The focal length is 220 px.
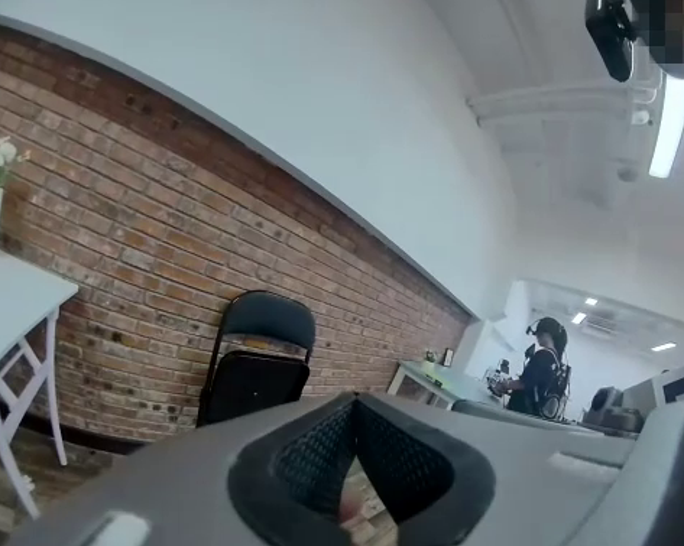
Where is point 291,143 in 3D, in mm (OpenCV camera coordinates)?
(-179, -450, 701)

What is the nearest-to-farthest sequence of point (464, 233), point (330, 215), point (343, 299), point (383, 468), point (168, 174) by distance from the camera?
1. point (383, 468)
2. point (168, 174)
3. point (330, 215)
4. point (343, 299)
5. point (464, 233)

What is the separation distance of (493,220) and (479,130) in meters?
0.900

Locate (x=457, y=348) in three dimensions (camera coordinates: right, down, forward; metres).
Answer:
(1.444, 0.946, 2.422)

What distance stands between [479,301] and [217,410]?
244.5 cm

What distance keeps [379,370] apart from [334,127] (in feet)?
4.951

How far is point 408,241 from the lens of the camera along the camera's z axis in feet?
3.843

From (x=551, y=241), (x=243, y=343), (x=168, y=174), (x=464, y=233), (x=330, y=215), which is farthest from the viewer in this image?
(x=551, y=241)

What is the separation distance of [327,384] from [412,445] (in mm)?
1311

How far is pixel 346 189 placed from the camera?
0.871 m

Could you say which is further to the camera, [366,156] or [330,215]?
[330,215]

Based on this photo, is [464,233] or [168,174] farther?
[464,233]

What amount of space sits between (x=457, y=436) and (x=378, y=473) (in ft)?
0.150

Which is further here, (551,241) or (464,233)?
(551,241)

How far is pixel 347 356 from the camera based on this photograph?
1.272 m

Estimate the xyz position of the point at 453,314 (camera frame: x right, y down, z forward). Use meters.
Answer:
(1.156, 0.423, 2.079)

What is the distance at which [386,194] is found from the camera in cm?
100.6

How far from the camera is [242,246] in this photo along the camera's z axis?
31.95 inches

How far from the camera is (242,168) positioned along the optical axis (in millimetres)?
748

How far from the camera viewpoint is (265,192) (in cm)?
82.0

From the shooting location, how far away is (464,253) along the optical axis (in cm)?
163.8

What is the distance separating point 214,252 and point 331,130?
0.635 metres

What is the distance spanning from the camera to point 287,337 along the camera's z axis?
937 millimetres
